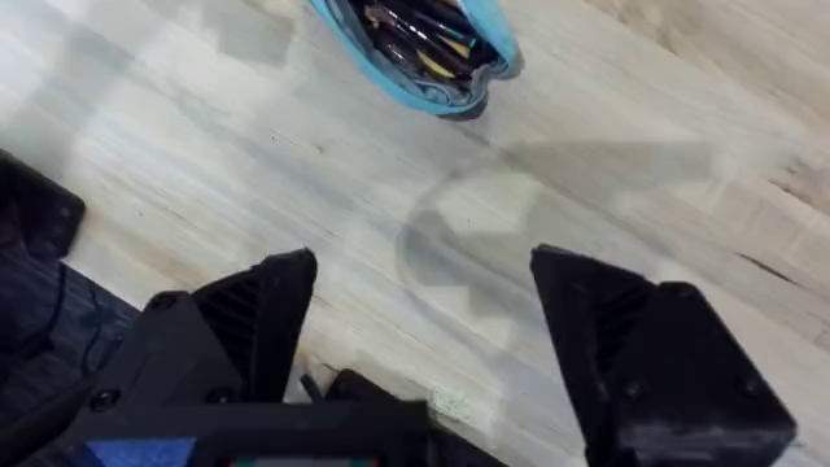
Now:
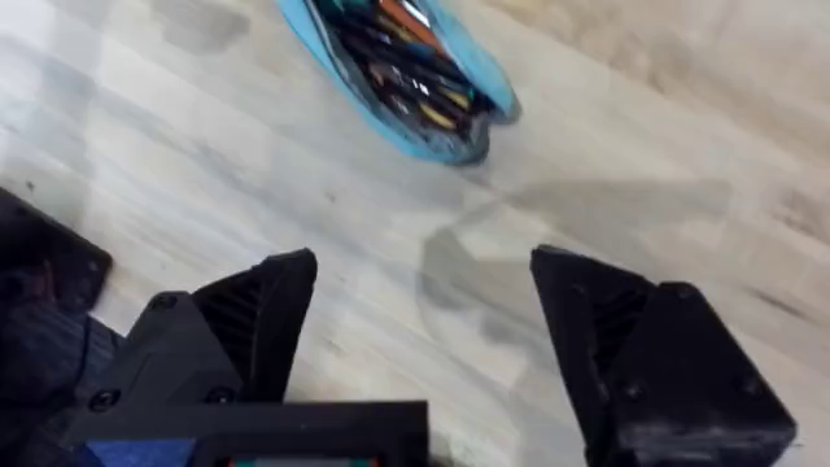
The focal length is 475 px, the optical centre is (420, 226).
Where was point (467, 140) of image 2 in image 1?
[466, 92]
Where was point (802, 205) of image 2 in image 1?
[800, 172]
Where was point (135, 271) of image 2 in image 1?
[110, 218]
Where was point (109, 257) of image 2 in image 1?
[82, 202]
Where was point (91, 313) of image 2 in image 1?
[65, 260]
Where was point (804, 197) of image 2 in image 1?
[804, 165]
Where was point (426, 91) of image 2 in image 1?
[424, 38]
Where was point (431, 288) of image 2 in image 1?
[420, 244]
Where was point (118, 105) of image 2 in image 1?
[88, 38]
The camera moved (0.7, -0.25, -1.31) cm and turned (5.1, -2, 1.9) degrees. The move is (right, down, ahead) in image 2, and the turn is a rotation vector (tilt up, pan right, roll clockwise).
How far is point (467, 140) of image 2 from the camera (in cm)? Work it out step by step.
In image 1: (466, 92)
Lens distortion: small
Without the rotation = (466, 92) rotated by (-5.1, 2, -1.9) degrees = (478, 135)
Shift in x = 478 − 467 = 11 px
Pixels from centre = 478 − 420 = 58 px
Depth = (focal length × move right − pixels from centre × move ahead) / shift = (475 × 0.7 − 58 × (-1.31)) / 11 = (332.5 − (-75.98)) / 11 = 408.48 / 11 = 37.1 cm
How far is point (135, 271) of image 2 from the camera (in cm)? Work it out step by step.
In image 1: (110, 218)
Lens distortion: small
Without the rotation = (110, 218) rotated by (-5.1, 2, -1.9) degrees = (133, 270)
Shift in x = 133 − 135 = -2 px, too small to triangulate
Depth ≈ 48.7 cm
